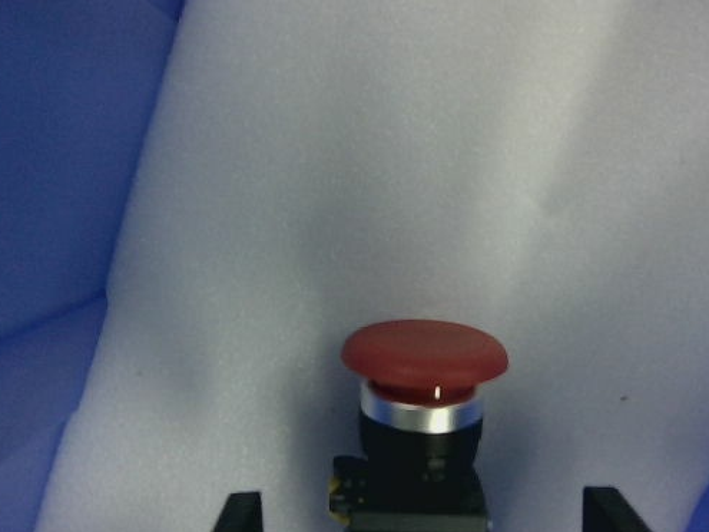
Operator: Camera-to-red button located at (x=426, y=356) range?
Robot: Estimated at 15.8 centimetres.
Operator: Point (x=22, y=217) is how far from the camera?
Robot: Looks like 13.1 centimetres.
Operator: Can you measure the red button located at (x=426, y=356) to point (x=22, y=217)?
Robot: They're about 9.1 centimetres apart.
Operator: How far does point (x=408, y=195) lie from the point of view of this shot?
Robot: It's roughly 17.6 centimetres from the lens.
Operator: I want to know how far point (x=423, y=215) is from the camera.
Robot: Around 17.6 centimetres.
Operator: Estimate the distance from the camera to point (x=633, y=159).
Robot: 17.2 centimetres, roughly.
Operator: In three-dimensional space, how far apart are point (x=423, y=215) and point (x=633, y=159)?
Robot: Around 5.7 centimetres.
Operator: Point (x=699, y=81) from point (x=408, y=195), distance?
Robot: ~8.0 centimetres
